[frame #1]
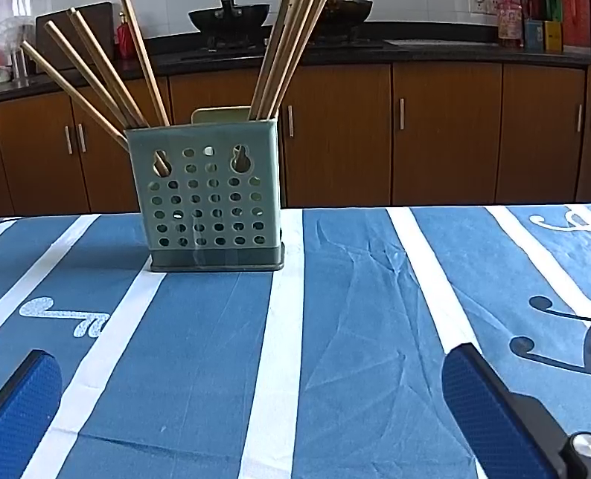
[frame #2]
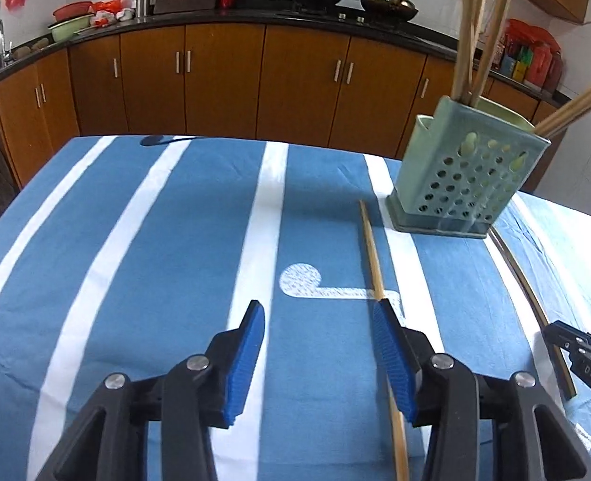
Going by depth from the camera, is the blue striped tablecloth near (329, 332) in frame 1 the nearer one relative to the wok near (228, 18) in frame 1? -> yes
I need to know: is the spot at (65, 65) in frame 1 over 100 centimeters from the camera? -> yes
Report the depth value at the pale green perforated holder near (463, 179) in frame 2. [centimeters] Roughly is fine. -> 23 centimeters.
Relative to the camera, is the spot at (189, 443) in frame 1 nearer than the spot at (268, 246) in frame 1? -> yes
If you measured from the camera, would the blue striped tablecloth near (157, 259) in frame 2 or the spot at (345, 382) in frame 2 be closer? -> The spot at (345, 382) in frame 2 is closer.
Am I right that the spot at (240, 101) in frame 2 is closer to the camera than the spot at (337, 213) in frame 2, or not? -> no
